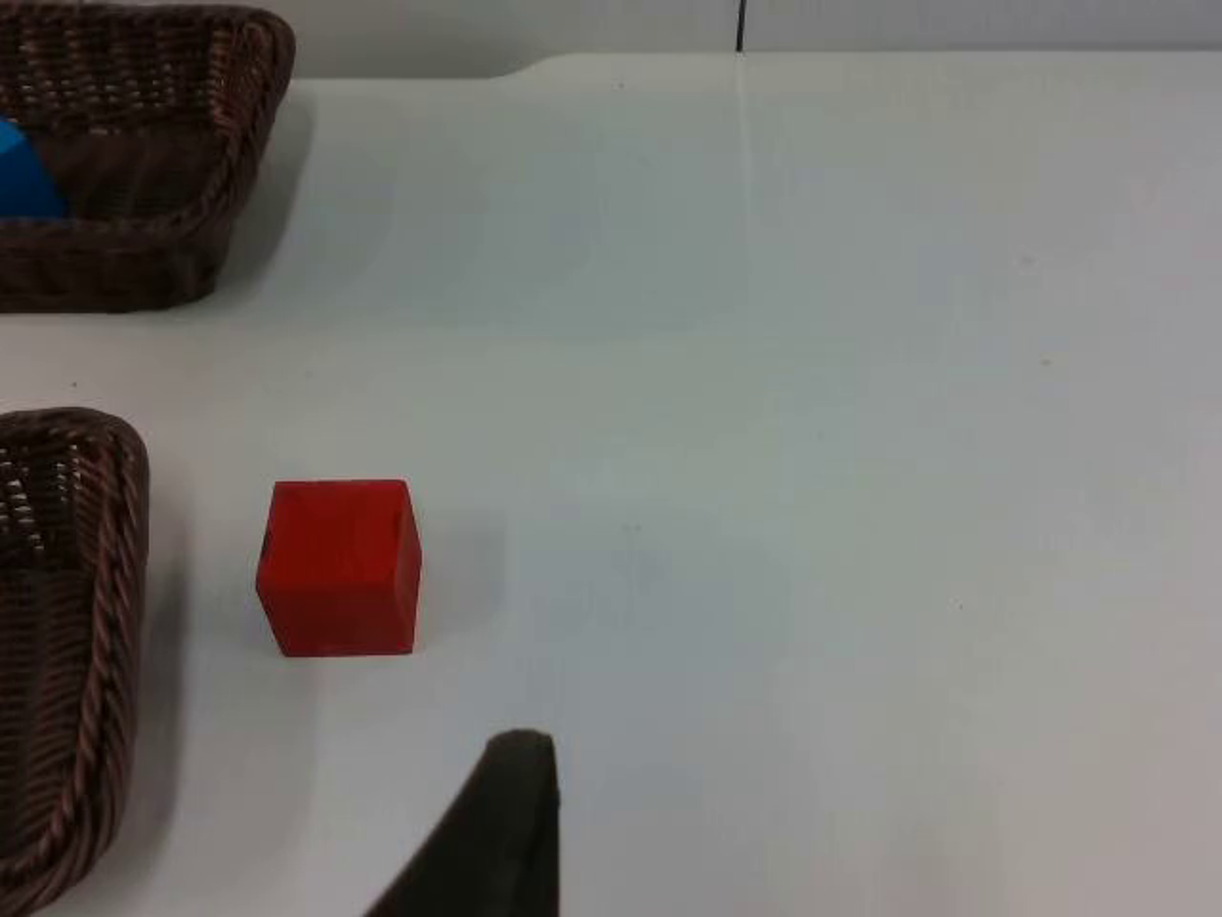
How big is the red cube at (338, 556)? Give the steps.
Real size ≈ 6.7 cm
Edges: (338, 480), (338, 656)
Size in the image = 656 - 480 = 176 px
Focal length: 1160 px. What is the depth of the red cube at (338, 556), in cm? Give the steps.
Depth = focal length · real size / size in the image = 1160 · 6.7 / 176 = 44.2 cm
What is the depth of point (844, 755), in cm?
41.3
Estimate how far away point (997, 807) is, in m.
0.400
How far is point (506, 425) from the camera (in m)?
0.519
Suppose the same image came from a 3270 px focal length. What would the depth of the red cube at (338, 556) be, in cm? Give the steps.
Depth = focal length · real size / size in the image = 3270 · 6.7 / 176 = 124.5 cm
